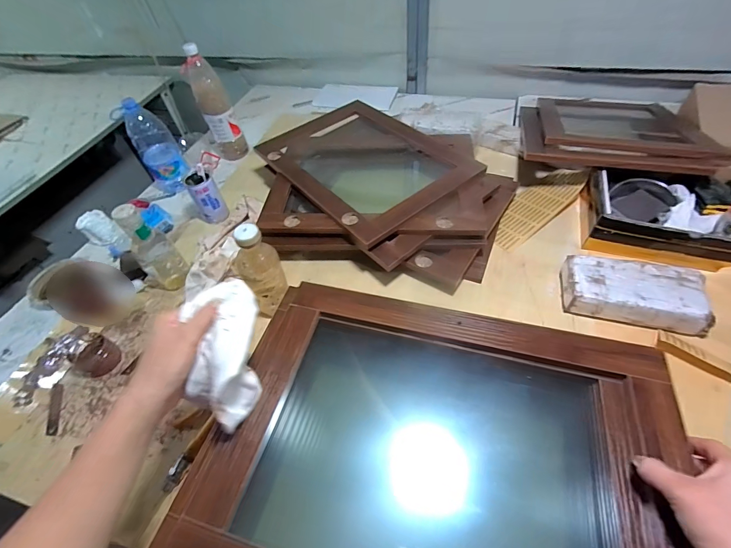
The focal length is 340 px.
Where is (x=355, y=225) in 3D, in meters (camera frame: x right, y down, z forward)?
(-0.021, -0.097, 0.685)

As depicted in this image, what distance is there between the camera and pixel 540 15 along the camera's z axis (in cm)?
107.5

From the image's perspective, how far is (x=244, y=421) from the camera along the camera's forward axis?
0.39m

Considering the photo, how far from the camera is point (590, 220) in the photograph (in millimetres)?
741

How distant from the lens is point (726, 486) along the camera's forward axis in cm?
27.9

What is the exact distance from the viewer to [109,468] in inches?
11.62

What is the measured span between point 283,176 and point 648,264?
75.6cm

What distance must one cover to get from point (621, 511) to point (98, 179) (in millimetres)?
2127

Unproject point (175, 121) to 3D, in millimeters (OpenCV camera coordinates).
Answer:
(-874, -703, 1575)

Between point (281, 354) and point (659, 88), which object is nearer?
point (281, 354)

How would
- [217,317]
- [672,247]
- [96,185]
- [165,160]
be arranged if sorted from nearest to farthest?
1. [217,317]
2. [672,247]
3. [165,160]
4. [96,185]

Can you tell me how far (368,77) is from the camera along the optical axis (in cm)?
128.2

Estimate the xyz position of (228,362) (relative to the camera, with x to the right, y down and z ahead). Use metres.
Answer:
(-0.135, 0.086, 0.335)

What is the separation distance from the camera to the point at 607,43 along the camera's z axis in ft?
3.50

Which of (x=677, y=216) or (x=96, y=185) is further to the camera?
(x=96, y=185)

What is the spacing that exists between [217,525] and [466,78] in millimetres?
1368

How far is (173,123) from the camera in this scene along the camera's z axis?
1.56 meters

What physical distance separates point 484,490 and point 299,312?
16.01 inches

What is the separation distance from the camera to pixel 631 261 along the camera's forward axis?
2.065 ft

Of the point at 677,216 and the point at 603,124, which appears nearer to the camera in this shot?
the point at 677,216

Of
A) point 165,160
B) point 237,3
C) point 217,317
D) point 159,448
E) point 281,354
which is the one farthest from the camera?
point 237,3

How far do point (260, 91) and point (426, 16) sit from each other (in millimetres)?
671

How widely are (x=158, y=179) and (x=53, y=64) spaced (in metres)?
1.18
